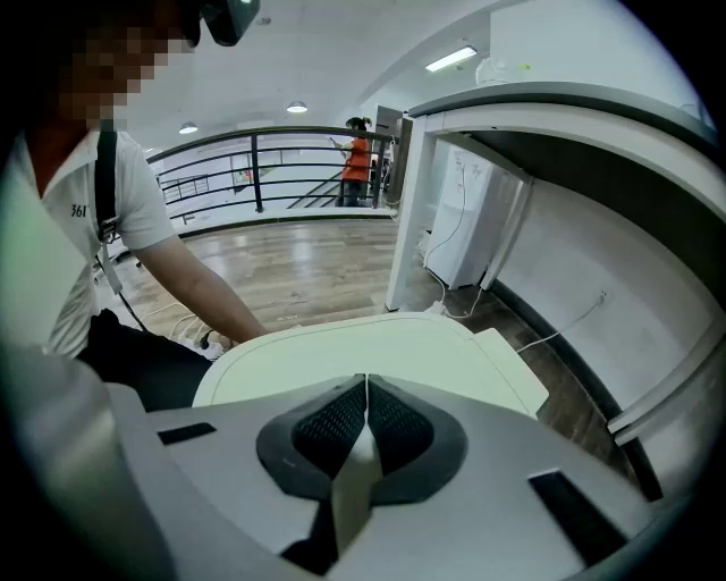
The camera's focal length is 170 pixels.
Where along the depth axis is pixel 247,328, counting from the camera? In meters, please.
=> 0.332 meters
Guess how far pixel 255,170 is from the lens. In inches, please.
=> 54.8 inches
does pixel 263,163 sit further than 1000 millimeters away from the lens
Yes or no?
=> yes
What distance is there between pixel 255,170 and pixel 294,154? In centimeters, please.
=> 47.7 centimeters
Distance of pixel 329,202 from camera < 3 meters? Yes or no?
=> yes
